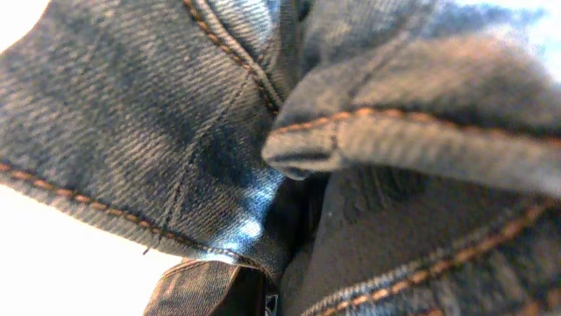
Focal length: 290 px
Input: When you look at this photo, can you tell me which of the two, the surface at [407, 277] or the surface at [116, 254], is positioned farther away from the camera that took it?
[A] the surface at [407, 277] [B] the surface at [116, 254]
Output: [B] the surface at [116, 254]
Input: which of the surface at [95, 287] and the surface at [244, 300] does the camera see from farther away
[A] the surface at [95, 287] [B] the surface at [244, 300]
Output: [A] the surface at [95, 287]
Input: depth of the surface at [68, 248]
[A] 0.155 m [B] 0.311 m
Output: [B] 0.311 m
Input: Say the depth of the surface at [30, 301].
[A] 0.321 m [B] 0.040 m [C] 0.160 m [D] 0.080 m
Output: [A] 0.321 m
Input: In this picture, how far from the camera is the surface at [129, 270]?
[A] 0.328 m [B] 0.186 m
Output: [A] 0.328 m
